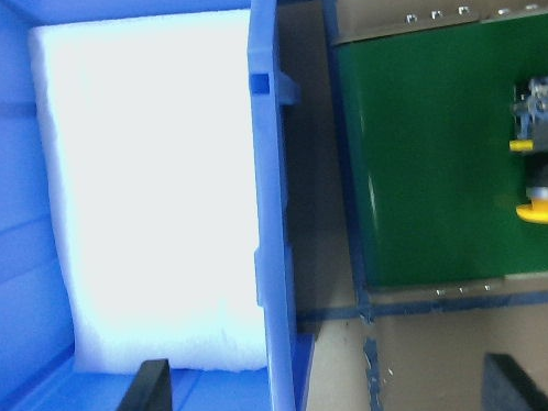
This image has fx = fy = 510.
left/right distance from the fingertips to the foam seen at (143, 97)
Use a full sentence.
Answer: With respect to the gripper tips, the lateral displacement of the foam seen at (143, 97) is 0.114 meters left.
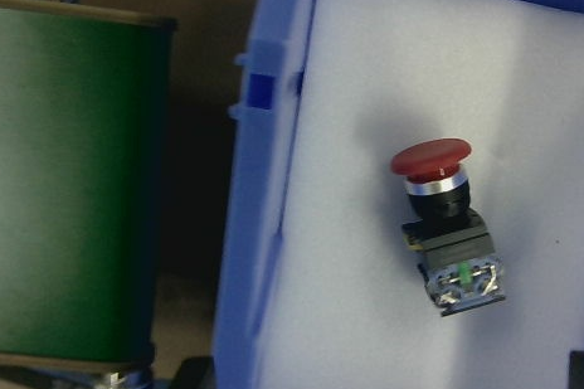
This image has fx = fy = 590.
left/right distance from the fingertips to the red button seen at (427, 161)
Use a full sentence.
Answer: With respect to the gripper tips, the lateral displacement of the red button seen at (427, 161) is 0.025 meters right.
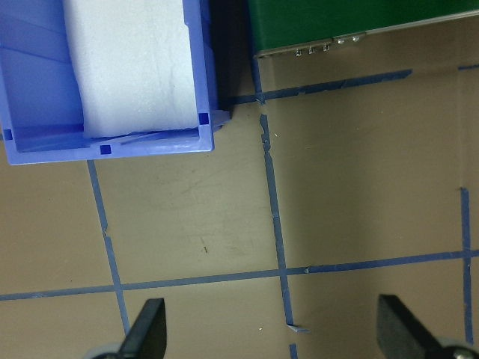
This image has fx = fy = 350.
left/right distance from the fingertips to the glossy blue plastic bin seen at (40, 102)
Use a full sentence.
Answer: With respect to the gripper tips, the lateral displacement of the glossy blue plastic bin seen at (40, 102) is 0.222 meters left.
